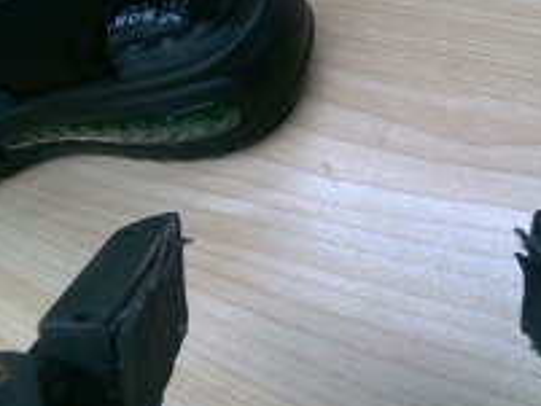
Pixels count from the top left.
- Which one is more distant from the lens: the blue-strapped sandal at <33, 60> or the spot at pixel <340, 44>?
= spot at pixel <340, 44>
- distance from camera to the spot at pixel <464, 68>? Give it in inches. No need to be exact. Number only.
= 7
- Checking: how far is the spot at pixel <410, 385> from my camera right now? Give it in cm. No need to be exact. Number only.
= 13
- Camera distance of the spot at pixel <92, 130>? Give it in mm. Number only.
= 182
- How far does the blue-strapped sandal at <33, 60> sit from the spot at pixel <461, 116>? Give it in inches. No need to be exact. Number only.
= 5
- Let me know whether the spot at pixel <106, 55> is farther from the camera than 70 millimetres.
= Yes.
